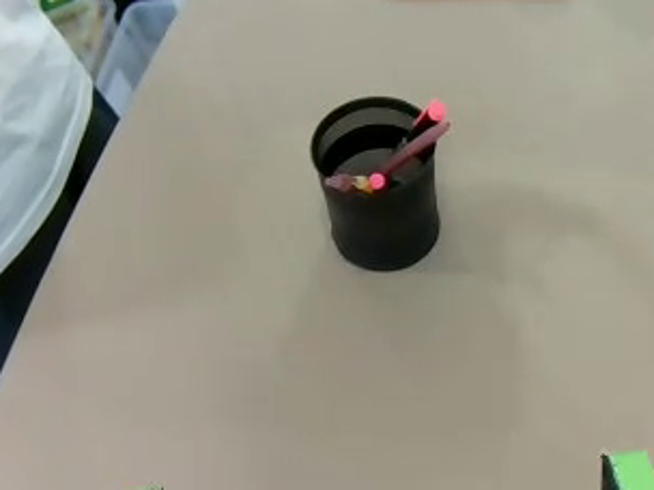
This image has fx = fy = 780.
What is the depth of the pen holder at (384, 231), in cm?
56.0
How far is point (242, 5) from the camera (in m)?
0.738
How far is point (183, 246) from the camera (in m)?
0.604
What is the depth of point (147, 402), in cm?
54.1
